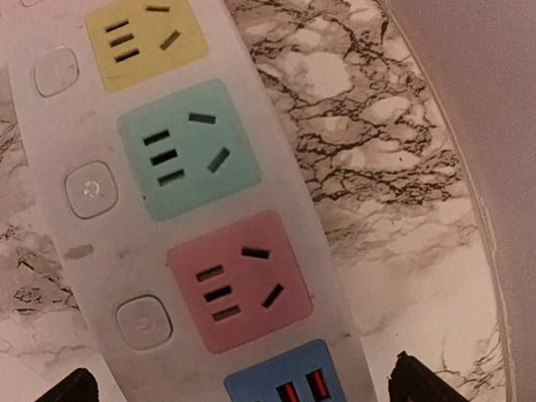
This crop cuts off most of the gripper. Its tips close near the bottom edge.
tool tip to the long white power strip, distance please
No need to be exact. Tell me briefly.
Answer:
My estimate: 5 centimetres.
